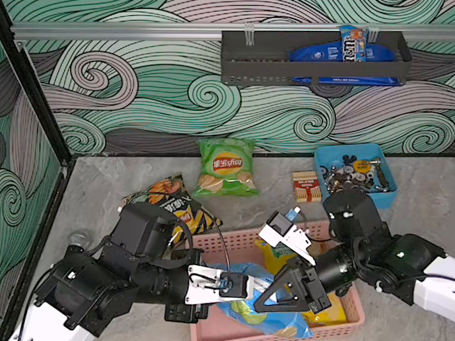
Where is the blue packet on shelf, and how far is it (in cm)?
(323, 51), 94.9 cm
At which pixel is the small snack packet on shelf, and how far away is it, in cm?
(353, 38), 92.5 cm
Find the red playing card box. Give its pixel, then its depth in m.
(307, 189), 1.135 m
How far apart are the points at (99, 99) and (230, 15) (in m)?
0.421
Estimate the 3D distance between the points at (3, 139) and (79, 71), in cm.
24.5
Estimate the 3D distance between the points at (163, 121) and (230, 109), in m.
0.201
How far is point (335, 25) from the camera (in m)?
0.970
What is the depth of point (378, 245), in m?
0.600
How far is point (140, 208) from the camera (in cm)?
52.7
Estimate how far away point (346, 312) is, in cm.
91.0
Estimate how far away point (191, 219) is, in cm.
101.7
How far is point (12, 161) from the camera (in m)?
1.021
